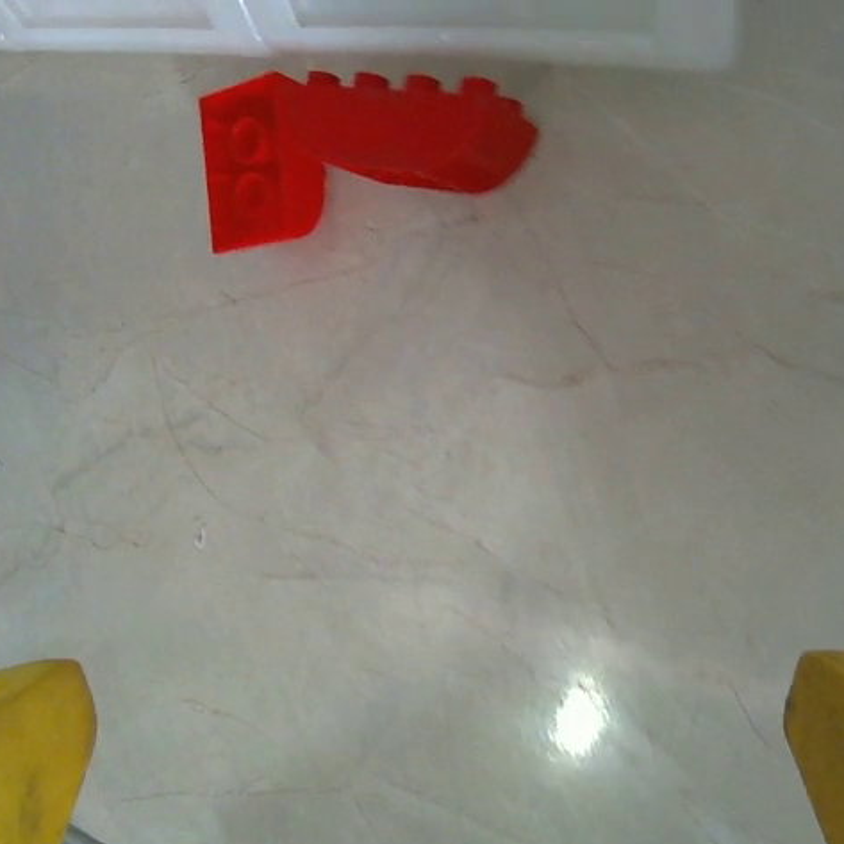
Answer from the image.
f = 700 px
> How far would my fingertips travel in a straight line to get to the long brick near [418, 129]?
about 5.3 inches
> fingertips to the short brick near [261, 161] under 20 inches?
yep
